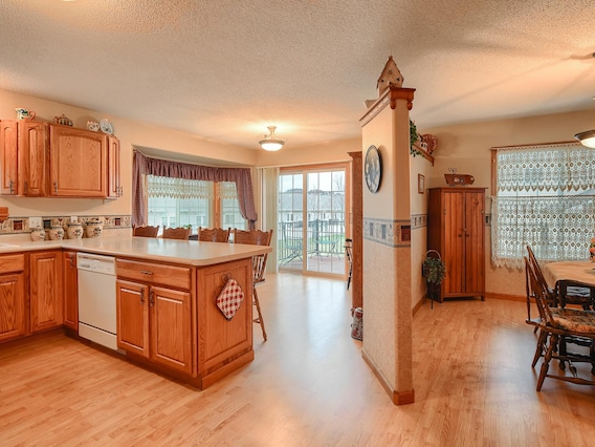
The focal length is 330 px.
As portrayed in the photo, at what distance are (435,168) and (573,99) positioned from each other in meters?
1.74

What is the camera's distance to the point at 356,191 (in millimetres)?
3636

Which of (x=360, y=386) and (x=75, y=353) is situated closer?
(x=360, y=386)

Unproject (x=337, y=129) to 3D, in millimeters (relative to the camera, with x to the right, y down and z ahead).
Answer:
(606, -1399, 4905)

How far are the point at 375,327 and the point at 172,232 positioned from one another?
271cm

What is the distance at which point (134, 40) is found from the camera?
238 centimetres

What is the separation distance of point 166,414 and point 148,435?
19 centimetres

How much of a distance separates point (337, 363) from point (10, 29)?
332cm

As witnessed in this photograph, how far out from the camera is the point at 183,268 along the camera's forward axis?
225 cm

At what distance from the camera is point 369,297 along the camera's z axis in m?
2.61

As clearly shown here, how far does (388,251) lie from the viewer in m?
2.19

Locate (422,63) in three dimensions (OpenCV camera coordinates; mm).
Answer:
(1042, -1327, 2715)

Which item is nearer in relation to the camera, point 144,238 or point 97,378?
point 97,378

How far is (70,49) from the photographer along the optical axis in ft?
8.29

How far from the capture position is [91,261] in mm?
2898

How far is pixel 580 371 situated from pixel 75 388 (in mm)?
3717

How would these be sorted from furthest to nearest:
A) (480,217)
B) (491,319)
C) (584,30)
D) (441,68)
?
(480,217) → (491,319) → (441,68) → (584,30)

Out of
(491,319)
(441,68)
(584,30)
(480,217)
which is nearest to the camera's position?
(584,30)

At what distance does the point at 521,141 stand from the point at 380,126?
10.7 ft

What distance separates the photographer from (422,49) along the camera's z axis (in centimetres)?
248

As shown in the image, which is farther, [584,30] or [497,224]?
[497,224]

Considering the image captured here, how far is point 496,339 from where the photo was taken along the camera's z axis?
310 cm

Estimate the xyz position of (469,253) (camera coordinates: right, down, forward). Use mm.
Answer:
(2303, 398, 4346)
